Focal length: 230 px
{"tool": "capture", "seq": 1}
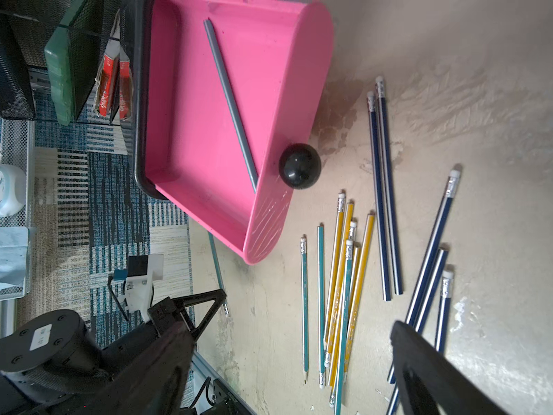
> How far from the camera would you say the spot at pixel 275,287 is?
0.379 meters from the camera.
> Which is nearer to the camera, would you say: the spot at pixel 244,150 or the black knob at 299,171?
That would be the black knob at 299,171.
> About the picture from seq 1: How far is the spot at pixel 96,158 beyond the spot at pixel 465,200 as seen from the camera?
Around 0.541 meters deeper.
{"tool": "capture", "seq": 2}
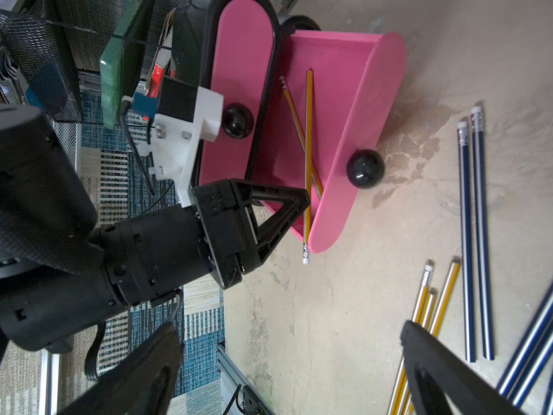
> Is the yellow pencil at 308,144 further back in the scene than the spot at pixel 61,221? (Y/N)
Y
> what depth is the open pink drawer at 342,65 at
0.222 meters.
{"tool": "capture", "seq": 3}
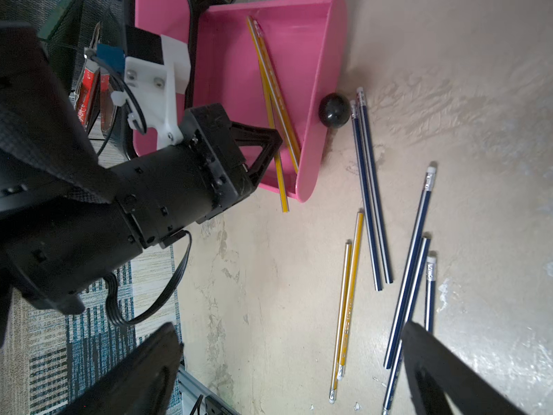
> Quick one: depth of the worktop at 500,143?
Close to 0.164 meters.
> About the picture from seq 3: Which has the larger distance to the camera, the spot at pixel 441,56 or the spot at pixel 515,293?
The spot at pixel 441,56 is deeper.
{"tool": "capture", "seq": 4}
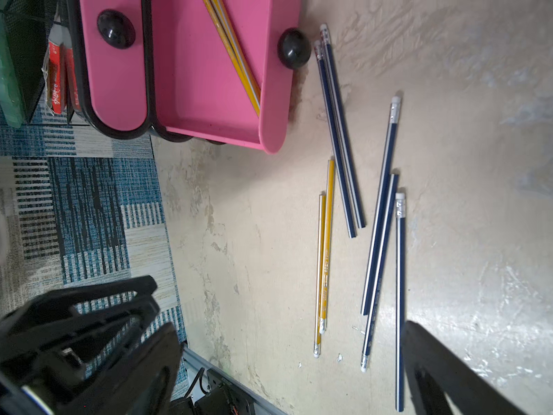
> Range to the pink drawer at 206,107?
The depth is 0.306 meters.
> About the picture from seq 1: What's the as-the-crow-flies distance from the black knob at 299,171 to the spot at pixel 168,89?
About 0.194 meters, straight-line.
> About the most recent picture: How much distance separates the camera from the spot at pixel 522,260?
Somewhere near 0.141 meters.
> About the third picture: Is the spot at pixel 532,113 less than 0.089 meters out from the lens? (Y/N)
N
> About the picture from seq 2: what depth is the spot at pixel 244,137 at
I'd estimate 0.241 meters.
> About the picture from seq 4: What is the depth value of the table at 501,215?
The camera is 0.146 meters from the table at 501,215.
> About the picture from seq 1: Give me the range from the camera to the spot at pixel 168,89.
It's roughly 0.261 meters from the lens.
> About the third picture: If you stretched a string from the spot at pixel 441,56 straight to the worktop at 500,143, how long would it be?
I'd say 0.084 meters.
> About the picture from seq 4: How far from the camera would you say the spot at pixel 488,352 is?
Close to 0.160 meters.
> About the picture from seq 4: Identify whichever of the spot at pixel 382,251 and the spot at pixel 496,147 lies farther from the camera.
The more distant is the spot at pixel 382,251.
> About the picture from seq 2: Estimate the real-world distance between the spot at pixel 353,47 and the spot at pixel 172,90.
That's roughly 0.150 meters.
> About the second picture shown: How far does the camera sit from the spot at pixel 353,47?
Somewhere near 0.193 meters.
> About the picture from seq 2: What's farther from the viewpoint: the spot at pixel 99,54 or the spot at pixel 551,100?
It's the spot at pixel 99,54.
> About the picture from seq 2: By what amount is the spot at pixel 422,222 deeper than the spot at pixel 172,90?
0.046 meters, approximately.
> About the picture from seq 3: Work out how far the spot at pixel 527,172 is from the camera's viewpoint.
It's about 0.154 meters away.
